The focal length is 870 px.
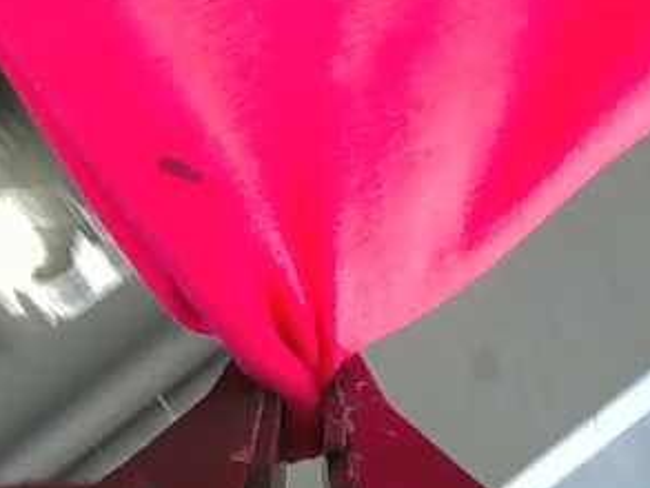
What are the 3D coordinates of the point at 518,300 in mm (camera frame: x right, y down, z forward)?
(55, 16, 249)

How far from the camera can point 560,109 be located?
16.6 centimetres

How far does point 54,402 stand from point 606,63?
0.146m

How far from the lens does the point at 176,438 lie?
9.5cm

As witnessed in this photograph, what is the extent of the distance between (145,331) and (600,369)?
150 mm

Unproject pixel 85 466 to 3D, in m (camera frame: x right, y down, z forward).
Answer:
(-0.061, 0.057, 0.221)

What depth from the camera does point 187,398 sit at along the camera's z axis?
0.223 meters

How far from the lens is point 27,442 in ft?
0.689

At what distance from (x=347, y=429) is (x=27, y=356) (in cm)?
12.2

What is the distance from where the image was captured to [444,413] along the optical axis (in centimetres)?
26.0

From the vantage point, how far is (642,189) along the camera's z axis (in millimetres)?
246

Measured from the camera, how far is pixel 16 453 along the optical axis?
210 millimetres

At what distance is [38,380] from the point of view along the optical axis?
0.203 m

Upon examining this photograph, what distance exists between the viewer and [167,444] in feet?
0.305

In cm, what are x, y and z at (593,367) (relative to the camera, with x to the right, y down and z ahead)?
(8.6, 3.9, 27.7)
